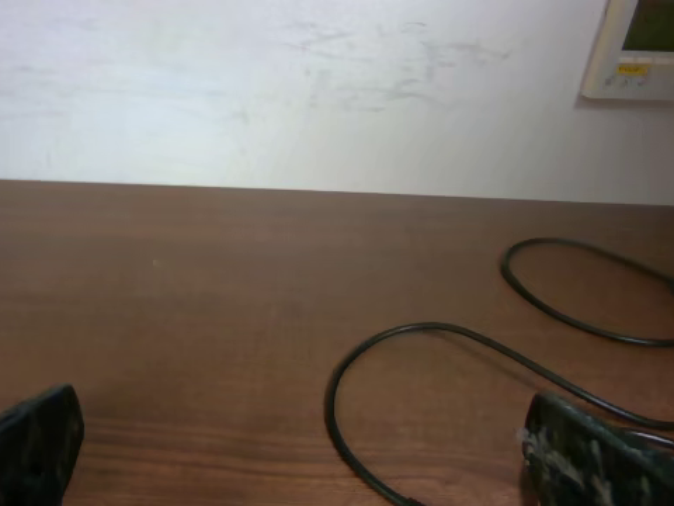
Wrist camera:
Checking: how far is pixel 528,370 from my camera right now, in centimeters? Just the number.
35.7
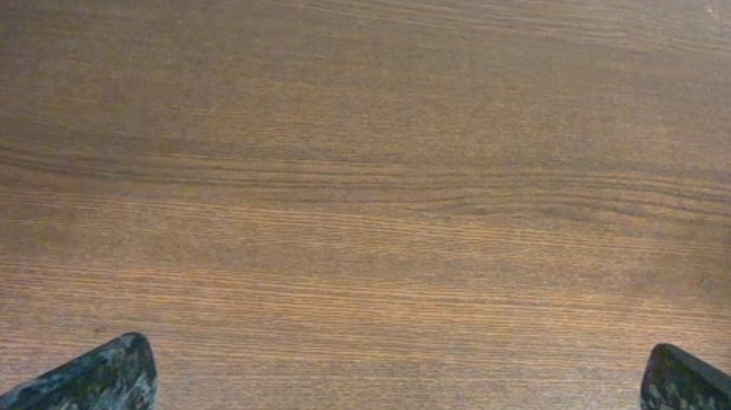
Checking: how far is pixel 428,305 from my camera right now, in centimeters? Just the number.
32.6
